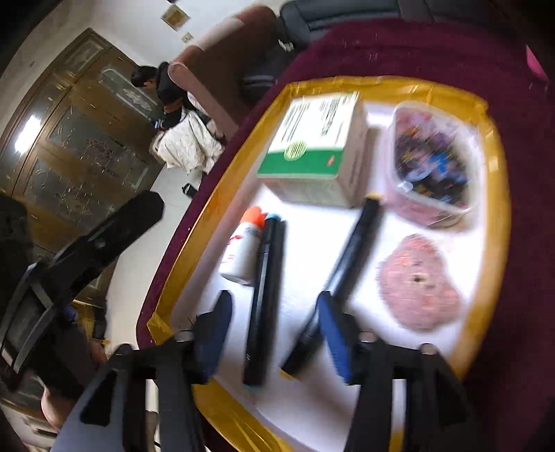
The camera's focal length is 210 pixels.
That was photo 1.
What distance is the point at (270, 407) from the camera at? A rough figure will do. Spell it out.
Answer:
Thirteen centimetres
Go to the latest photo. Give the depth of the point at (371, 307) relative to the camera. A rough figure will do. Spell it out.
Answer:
Twelve centimetres
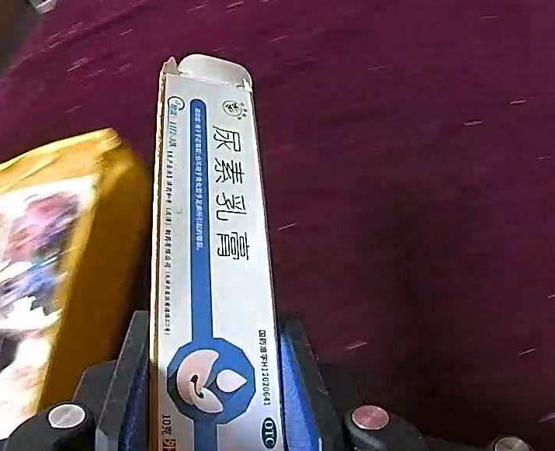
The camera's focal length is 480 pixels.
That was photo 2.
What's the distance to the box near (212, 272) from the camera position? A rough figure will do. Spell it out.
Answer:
Eleven centimetres
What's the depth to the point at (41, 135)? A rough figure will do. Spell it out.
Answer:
Forty centimetres
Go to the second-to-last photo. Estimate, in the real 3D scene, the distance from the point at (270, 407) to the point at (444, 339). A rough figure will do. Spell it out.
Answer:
Thirteen centimetres
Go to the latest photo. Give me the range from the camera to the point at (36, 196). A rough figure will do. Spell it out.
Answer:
Twenty-eight centimetres
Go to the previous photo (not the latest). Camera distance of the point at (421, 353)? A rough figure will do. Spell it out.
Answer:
Six centimetres
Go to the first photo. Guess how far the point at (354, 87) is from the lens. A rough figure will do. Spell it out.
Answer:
Sixteen centimetres
